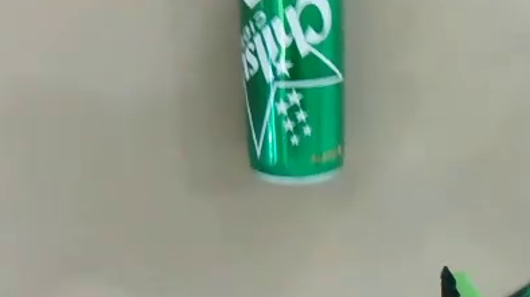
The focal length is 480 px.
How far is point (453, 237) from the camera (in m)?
0.339
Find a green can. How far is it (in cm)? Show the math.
Location: (291, 45)
Edge pixels: (242, 44), (344, 40)
Span in pixels = sqrt((344 - 242)^2 + (44 - 40)^2) = 102 px
Real span ≈ 5.0 cm
Depth = focal length * real span / span in pixels = 480 * 5.0 / 102 = 23.5 cm
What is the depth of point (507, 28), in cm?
28.5
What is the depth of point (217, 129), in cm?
28.2
